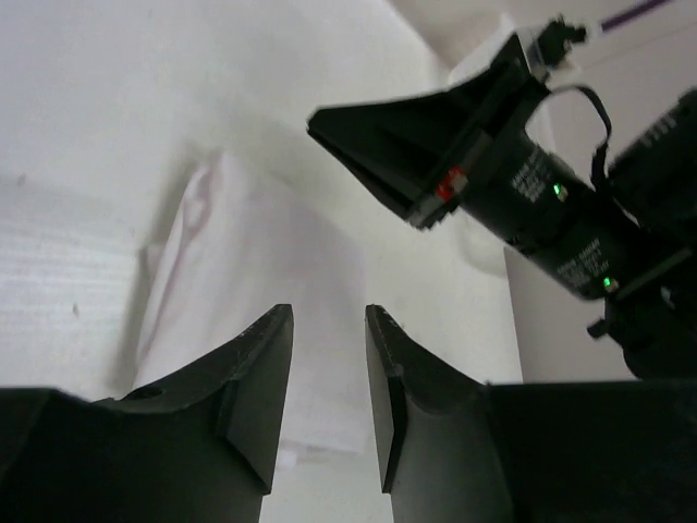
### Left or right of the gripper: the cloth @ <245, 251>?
Left.

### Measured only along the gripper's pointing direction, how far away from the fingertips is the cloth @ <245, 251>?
Approximately 11.1 cm.

